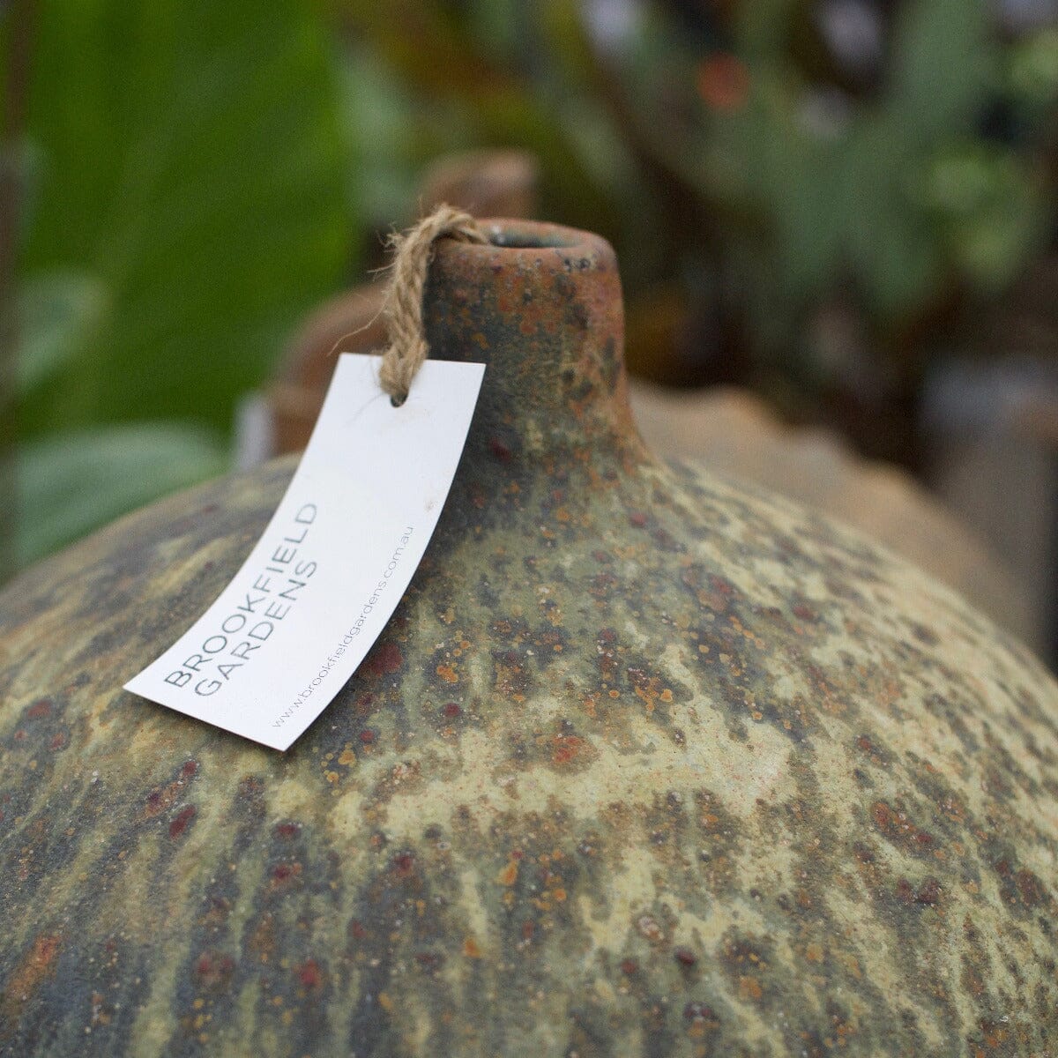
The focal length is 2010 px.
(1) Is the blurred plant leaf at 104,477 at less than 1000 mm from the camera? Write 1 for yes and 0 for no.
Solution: 1
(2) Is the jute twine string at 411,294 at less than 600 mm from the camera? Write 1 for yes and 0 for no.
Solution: 1
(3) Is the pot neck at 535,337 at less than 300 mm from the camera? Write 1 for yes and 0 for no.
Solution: 0
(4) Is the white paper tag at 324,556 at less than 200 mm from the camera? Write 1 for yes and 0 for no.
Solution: 0
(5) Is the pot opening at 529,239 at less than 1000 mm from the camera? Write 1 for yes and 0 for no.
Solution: 1
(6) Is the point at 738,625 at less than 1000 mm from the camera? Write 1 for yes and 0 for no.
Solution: 1
